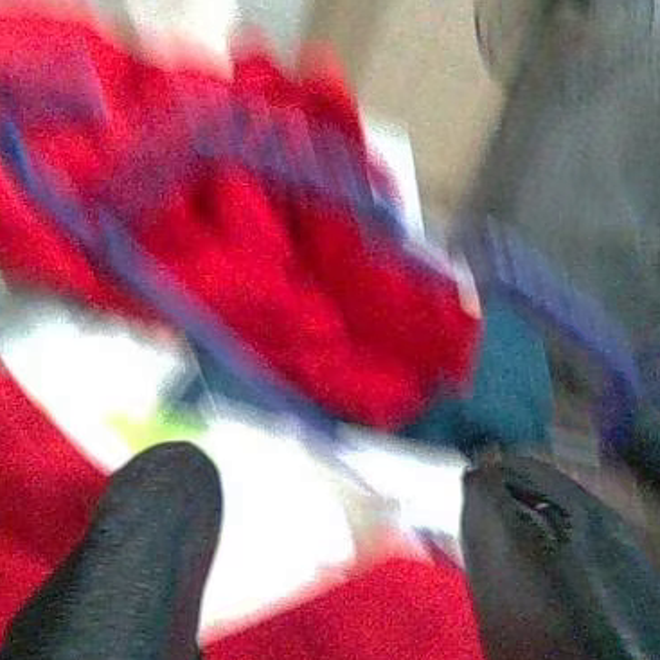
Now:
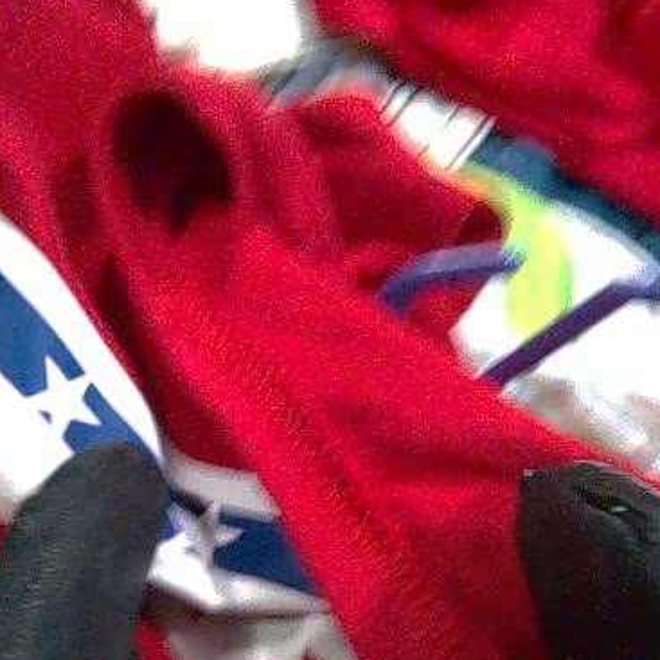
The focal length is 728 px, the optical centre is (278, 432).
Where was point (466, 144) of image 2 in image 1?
[174, 382]
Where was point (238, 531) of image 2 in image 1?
out of view
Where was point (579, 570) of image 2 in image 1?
on the gripper
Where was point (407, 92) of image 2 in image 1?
[111, 338]
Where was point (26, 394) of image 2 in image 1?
out of view
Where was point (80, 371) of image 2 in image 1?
out of view
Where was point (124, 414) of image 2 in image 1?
out of view
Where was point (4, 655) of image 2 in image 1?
on the gripper
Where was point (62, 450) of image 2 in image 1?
out of view
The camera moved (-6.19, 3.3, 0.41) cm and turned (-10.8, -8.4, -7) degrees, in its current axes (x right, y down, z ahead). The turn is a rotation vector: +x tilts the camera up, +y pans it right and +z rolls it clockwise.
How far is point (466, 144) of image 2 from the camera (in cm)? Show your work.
In image 1: (174, 382)
Lens distortion: small
Without the rotation = (174, 382) rotated by (10.8, 8.4, 7) degrees = (295, 236)
Shift in x = 295 - 466 = -171 px
Pixels from centre = 295 - 278 = 17 px
Depth = (focal length * move right - pixels from centre * move ahead) / shift = (728 * (-6.19) - 17 * 0.41) / (-171) = (-4506.32 - 6.97) / (-171) = -4513.29 / (-171) = 26.4 cm
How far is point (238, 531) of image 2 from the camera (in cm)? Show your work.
In image 1: out of view, so can't triangulate
Depth by eye: about 11.4 cm
